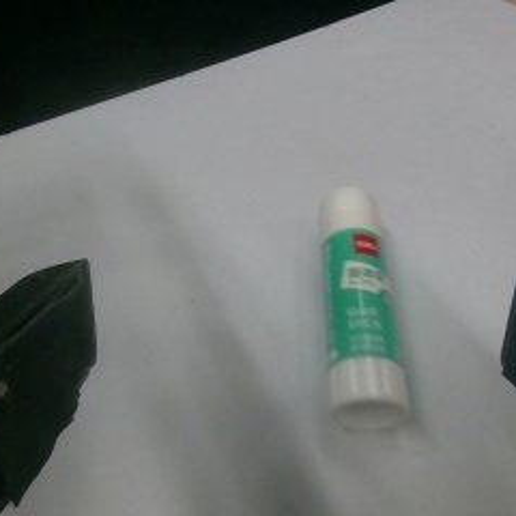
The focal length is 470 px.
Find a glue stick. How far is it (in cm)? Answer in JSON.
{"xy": [370, 405], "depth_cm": 14.5}
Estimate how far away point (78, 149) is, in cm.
28.9
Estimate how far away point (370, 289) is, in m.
0.17
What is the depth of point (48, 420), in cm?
7.1
